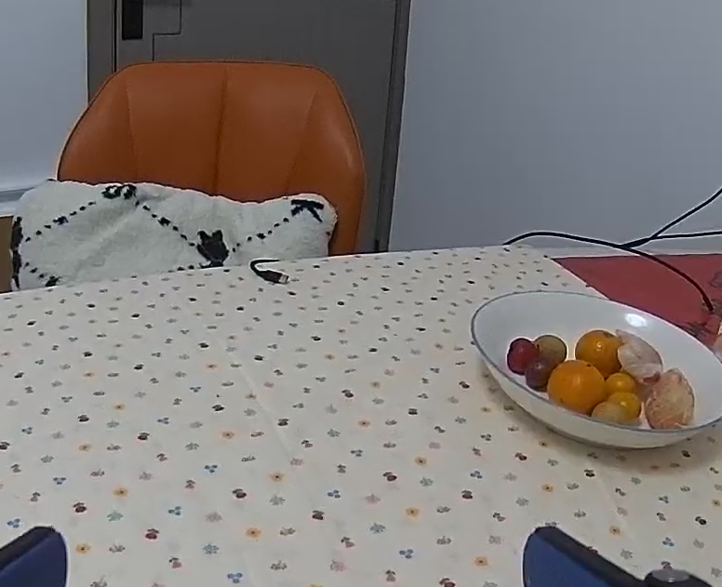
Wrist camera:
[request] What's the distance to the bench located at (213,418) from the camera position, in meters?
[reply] Close to 0.433 meters.
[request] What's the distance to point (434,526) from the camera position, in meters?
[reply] Close to 0.360 meters.
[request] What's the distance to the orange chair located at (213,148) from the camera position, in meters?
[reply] Close to 1.093 meters.
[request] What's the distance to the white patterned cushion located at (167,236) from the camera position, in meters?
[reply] Close to 0.961 meters.
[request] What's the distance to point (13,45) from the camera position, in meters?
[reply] Close to 1.506 meters.
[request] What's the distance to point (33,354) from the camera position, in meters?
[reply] Close to 0.483 meters.
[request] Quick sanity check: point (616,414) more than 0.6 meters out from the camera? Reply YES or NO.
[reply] NO
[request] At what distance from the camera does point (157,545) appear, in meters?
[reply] 0.324 meters, roughly.
